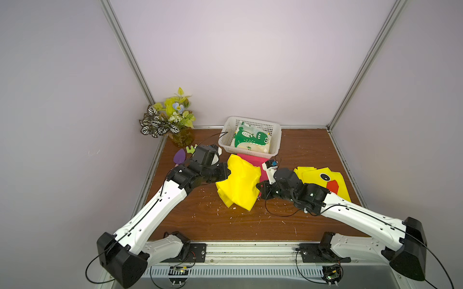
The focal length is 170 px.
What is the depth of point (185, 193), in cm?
50.3
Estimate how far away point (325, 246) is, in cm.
64.3
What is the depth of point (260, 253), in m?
0.765
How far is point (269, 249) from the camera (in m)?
0.770
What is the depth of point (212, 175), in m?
0.623
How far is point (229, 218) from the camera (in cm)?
84.3
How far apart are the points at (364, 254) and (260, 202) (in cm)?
45.6
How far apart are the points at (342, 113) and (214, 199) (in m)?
0.957
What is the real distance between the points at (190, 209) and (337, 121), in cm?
107.9
